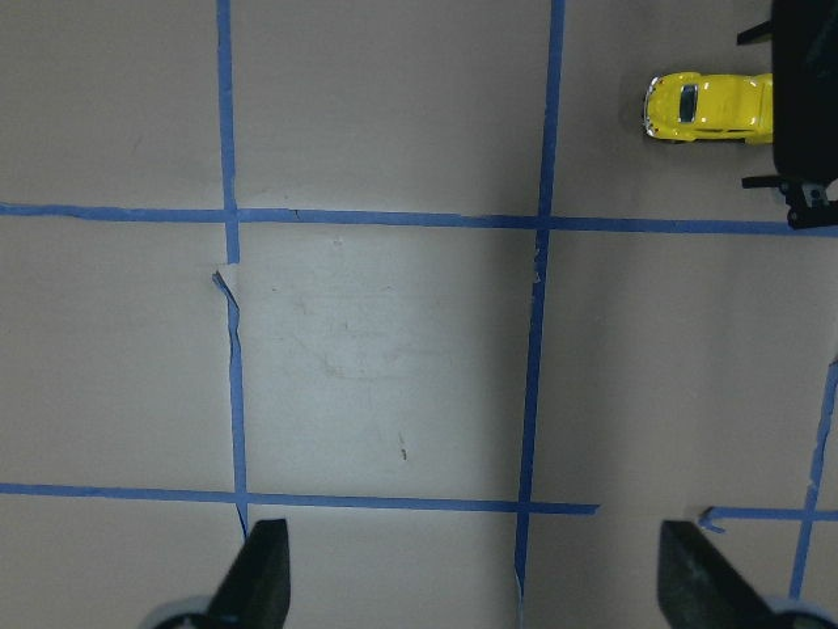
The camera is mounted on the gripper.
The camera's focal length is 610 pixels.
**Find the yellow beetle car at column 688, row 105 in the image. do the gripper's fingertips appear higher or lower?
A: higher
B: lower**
B: lower

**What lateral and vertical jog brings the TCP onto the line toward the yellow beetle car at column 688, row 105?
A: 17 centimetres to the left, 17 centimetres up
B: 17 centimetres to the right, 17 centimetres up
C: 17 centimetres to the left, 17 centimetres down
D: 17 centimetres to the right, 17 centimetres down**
B: 17 centimetres to the right, 17 centimetres up

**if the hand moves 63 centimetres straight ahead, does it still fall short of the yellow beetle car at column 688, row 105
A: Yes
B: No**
B: No

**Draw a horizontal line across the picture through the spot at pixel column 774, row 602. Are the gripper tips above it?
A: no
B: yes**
B: yes

